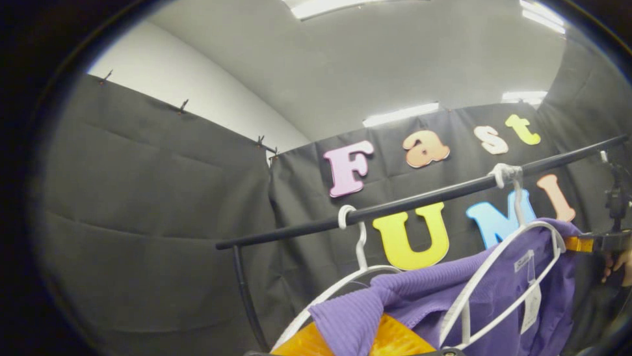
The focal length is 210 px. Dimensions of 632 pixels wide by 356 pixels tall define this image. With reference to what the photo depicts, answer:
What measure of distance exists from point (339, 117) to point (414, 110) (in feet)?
3.454

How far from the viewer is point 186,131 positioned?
916 millimetres

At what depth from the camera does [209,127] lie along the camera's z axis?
1.079m

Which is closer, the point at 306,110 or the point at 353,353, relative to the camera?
the point at 353,353

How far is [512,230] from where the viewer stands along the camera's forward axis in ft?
1.878

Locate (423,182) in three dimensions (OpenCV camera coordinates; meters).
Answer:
(0.521, 0.016, 0.917)

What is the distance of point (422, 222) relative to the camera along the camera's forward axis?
0.829 meters

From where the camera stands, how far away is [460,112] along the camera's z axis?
40.08 inches

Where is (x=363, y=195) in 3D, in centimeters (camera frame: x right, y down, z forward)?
(23.7, 9.8, 101.3)

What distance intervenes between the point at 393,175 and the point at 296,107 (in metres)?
1.902

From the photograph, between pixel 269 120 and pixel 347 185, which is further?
pixel 269 120

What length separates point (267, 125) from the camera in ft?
6.595

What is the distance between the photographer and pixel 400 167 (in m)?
1.007

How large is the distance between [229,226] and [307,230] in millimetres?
762

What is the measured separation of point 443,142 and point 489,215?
1.690 ft

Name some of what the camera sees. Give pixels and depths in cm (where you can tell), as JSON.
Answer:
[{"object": "purple ribbed knit garment", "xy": [493, 343]}, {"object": "black rail", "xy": [424, 198], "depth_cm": 21.5}, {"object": "white hanger", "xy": [502, 269]}]

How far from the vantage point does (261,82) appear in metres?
2.033

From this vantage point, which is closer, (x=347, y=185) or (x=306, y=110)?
(x=347, y=185)
